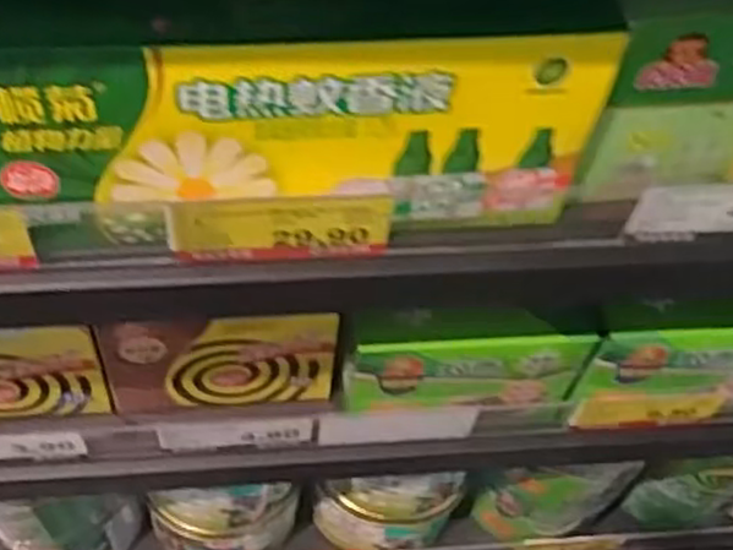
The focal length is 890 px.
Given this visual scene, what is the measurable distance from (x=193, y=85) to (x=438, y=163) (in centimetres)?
10.6

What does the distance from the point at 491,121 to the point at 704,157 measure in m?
0.113

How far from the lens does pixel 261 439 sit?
0.531 meters

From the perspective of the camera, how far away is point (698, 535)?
0.830 meters

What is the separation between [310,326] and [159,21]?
23.2 cm

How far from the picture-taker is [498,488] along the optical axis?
2.474 ft

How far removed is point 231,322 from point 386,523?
0.303 meters

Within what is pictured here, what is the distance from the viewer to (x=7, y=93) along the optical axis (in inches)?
11.94

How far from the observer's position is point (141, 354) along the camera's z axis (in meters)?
0.490

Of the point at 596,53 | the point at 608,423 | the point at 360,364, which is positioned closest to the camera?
the point at 596,53

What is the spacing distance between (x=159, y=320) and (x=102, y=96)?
18.6 centimetres

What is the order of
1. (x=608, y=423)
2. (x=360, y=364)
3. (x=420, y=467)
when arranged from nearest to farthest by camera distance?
(x=360, y=364), (x=608, y=423), (x=420, y=467)

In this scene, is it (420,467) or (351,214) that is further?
(420,467)

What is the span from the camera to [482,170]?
37.1cm

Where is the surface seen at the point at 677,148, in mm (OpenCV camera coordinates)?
(136, -55, 398)

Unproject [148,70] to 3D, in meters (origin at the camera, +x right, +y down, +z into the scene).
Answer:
(-0.075, -0.071, 0.302)

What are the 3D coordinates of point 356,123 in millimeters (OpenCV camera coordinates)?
(-4, -58, 337)

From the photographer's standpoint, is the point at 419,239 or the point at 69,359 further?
the point at 69,359

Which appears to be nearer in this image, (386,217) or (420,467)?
(386,217)

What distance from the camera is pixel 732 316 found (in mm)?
504

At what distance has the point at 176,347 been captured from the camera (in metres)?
0.494

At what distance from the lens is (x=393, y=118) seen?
33.9 centimetres

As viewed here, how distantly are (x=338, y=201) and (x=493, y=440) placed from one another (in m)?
0.278
